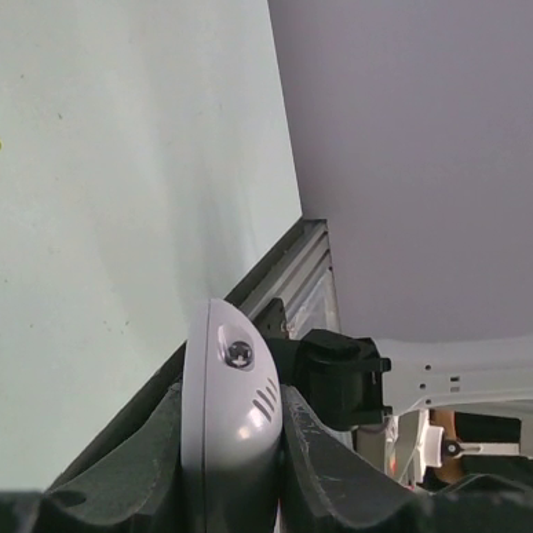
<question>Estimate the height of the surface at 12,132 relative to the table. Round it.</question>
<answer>0 cm</answer>
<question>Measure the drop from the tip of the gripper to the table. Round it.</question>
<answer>20 cm</answer>
